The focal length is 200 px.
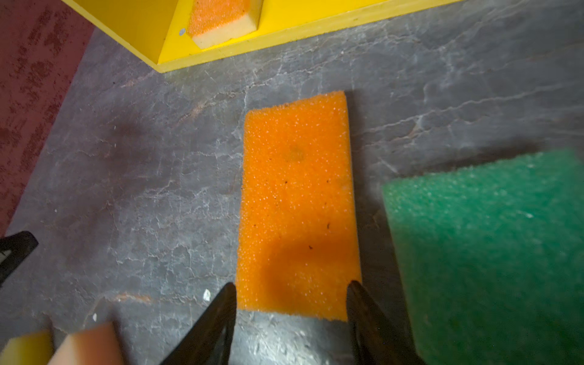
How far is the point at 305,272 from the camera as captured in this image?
0.346 feet

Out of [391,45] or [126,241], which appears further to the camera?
[126,241]

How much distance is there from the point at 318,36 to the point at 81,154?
365mm

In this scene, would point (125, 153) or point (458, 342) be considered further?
point (125, 153)

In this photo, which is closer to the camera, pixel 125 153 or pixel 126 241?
pixel 126 241

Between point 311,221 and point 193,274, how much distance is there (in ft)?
0.37

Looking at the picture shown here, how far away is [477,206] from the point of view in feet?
0.28

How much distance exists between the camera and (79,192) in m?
0.28

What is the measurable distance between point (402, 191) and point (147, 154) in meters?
0.25

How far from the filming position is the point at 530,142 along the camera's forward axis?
0.10 meters

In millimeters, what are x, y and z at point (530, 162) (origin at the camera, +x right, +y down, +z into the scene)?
(99, -5, 83)

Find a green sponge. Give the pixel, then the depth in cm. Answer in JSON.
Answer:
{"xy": [487, 246], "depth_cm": 8.2}

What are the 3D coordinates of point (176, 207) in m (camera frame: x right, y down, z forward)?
(-0.101, 0.026, 0.188)

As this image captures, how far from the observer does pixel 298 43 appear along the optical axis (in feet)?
0.57

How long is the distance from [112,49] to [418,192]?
1.618 ft

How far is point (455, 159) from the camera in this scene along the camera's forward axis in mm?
108

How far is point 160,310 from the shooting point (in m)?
0.17

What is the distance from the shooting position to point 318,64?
0.16 meters
